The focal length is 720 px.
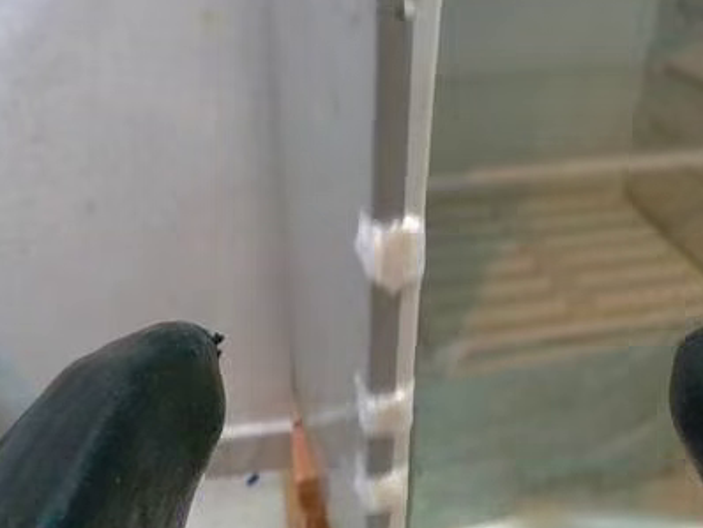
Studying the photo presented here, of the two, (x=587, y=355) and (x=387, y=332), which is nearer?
(x=387, y=332)

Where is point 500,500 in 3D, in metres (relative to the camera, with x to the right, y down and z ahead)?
(0.148, 0.235, 0.689)

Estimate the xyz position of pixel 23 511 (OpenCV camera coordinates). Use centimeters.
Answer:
(-2.7, 2.1, 6.0)

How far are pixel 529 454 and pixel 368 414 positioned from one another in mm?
277

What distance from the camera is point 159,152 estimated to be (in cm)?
79.7

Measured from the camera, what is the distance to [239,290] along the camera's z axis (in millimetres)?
906

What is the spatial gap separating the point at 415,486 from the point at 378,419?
0.219 metres

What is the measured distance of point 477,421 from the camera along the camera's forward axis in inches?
23.91

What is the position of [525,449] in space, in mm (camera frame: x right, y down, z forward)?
(164, 174, 655)

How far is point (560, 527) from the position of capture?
0.690 meters

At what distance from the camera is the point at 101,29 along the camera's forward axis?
2.369 ft

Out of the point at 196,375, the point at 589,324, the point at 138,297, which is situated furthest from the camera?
the point at 138,297

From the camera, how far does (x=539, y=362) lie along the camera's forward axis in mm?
585

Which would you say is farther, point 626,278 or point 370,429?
point 626,278

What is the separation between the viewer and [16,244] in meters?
0.825

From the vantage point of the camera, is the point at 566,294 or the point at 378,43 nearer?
the point at 378,43

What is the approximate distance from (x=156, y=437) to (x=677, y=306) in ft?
2.040

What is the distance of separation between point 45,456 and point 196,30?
72.4 centimetres

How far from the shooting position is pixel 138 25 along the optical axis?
72.6 centimetres

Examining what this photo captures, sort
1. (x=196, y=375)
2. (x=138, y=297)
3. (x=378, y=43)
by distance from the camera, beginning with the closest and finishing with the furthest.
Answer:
1. (x=196, y=375)
2. (x=378, y=43)
3. (x=138, y=297)

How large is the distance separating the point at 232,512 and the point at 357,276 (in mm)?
701

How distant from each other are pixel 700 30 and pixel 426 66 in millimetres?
473

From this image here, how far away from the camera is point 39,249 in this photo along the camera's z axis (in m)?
0.832
